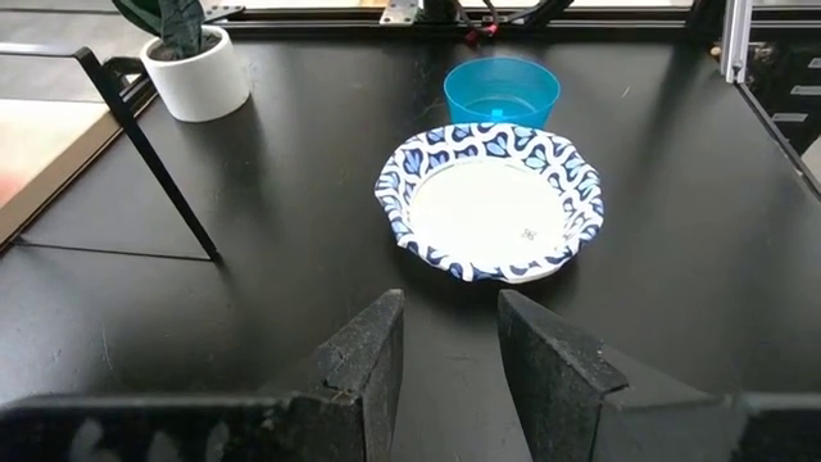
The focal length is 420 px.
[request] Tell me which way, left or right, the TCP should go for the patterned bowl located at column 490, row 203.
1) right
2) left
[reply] 1) right
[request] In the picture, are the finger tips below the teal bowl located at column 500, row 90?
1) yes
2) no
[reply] 1) yes
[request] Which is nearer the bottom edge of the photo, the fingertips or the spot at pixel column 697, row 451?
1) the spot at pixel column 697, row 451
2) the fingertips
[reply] 1) the spot at pixel column 697, row 451
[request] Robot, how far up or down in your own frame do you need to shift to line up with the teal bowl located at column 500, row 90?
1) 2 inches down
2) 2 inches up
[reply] 2) 2 inches up
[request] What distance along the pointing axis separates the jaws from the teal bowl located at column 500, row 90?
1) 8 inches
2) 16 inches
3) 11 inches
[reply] 2) 16 inches
